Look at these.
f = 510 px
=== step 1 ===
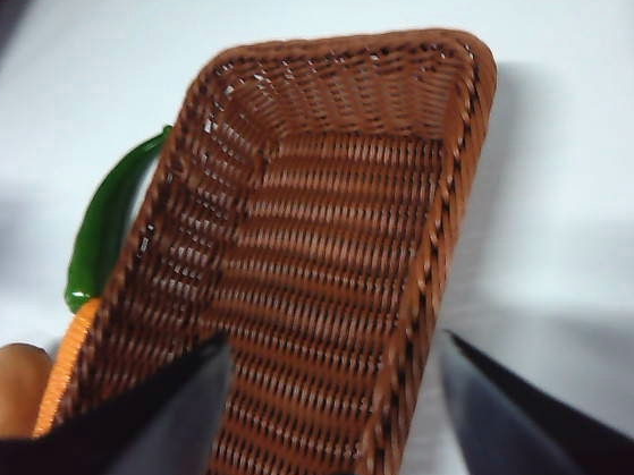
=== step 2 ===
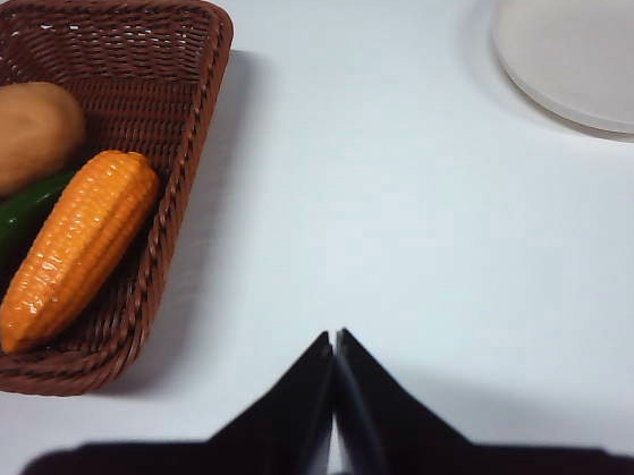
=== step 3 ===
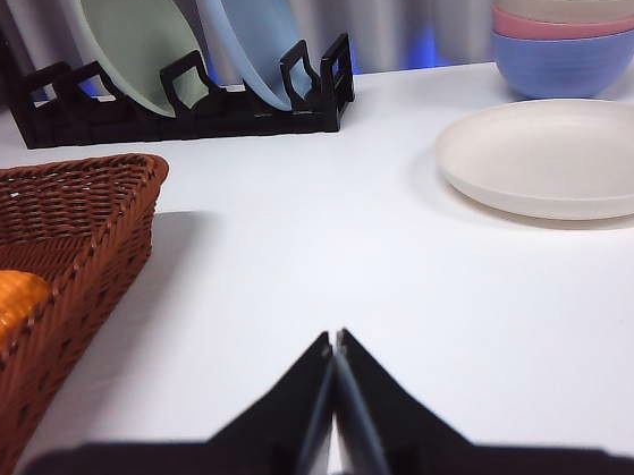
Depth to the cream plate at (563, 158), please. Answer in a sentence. The camera sees the cream plate at (563, 158) at a depth of 16.4 inches.
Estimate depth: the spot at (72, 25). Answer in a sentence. Relative to the camera, the spot at (72, 25) sits at a depth of 30.9 inches.
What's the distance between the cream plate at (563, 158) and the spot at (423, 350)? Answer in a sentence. The spot at (423, 350) lies at a distance from the cream plate at (563, 158) of about 9.6 inches.
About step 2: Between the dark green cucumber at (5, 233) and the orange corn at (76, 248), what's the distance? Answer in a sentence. The orange corn at (76, 248) lies at a distance from the dark green cucumber at (5, 233) of about 2.2 inches.
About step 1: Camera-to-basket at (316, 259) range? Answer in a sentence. Along the camera's viewing axis, the basket at (316, 259) is 12.0 inches out.
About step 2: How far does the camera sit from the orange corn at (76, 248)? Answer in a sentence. By my estimate, the orange corn at (76, 248) is 11.4 inches from the camera.
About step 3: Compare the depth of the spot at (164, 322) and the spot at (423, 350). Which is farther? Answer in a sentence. Out of the spot at (164, 322) and the spot at (423, 350), the one further from the camera is the spot at (164, 322).
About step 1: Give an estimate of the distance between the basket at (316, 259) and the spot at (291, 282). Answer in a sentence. The basket at (316, 259) and the spot at (291, 282) are 0.8 inches apart.
